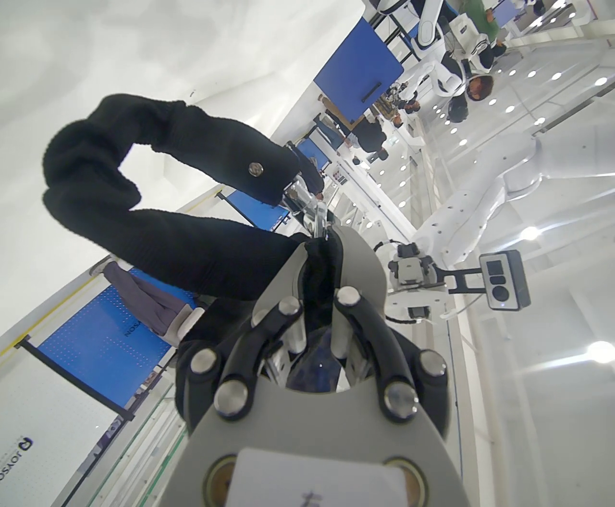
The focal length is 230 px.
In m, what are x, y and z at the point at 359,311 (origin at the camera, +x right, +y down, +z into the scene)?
(0.013, 0.023, 0.073)

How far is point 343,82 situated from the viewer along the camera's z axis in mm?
1381

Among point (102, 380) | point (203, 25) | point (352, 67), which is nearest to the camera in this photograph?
point (203, 25)

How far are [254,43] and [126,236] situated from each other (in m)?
0.37

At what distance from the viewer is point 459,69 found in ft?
6.69

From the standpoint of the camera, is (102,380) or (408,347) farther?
(102,380)

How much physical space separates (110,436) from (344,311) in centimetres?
322.9

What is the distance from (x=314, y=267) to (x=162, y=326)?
2.62 m

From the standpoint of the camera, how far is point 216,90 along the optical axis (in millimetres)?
337

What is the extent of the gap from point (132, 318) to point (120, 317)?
11.5cm

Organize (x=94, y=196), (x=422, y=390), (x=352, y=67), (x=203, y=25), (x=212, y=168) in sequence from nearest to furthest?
(x=422, y=390)
(x=94, y=196)
(x=212, y=168)
(x=203, y=25)
(x=352, y=67)

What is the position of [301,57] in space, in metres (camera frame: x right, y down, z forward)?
(-0.043, -0.389, 0.485)

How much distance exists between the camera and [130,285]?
7.155 feet

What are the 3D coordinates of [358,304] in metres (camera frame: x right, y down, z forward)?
(0.013, 0.021, 0.075)

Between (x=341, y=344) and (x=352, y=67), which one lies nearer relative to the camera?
(x=341, y=344)

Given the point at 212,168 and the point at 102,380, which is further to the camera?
the point at 102,380

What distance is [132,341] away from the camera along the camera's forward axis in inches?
85.92

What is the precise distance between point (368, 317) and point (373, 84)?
1.58m

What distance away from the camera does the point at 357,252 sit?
0.321ft

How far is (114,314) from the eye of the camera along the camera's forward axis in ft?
7.25

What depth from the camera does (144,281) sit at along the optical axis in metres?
2.26

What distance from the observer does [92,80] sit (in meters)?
0.17

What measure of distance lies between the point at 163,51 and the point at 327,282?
279mm
